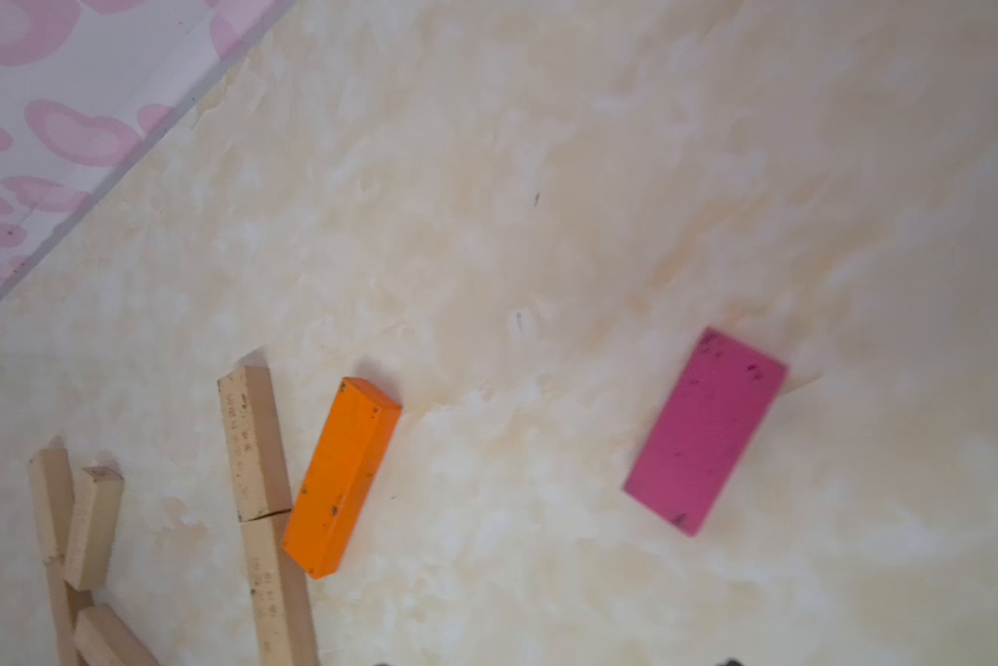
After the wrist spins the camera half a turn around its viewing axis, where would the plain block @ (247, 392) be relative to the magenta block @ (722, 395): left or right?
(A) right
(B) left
A
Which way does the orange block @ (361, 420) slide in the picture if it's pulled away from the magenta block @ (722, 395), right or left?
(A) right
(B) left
B
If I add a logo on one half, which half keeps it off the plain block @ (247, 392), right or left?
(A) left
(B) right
B
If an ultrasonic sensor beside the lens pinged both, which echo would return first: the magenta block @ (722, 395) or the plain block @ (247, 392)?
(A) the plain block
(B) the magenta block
B
